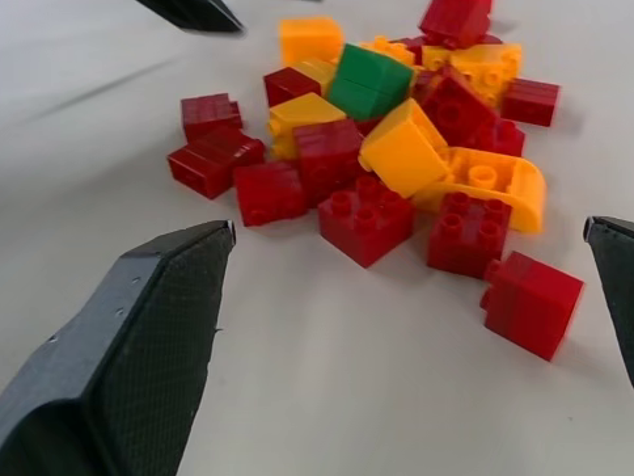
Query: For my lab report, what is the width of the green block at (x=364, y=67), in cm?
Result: 1.9 centimeters
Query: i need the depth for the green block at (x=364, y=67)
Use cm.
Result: 28.8 centimeters
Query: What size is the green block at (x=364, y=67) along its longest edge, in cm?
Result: 4.1 centimeters
